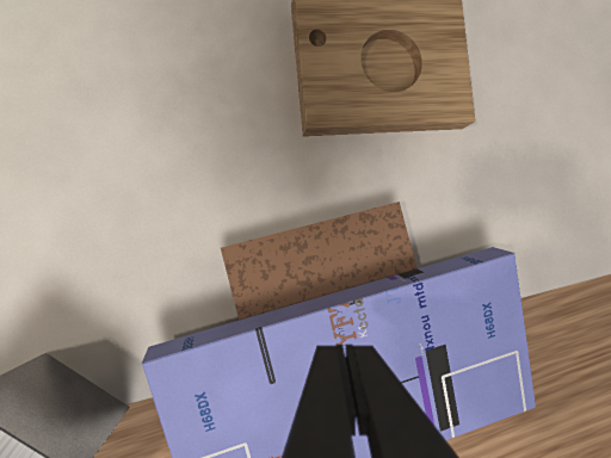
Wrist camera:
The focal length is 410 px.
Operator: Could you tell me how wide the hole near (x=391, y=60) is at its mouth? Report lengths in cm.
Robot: 3.2
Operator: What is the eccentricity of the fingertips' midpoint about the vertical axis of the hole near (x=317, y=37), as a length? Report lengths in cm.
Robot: 13.1
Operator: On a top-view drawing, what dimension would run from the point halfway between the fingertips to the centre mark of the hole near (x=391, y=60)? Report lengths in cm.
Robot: 13.0
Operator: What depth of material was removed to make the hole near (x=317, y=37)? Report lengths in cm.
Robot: 0.9
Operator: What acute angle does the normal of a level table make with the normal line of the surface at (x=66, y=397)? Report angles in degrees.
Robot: 90
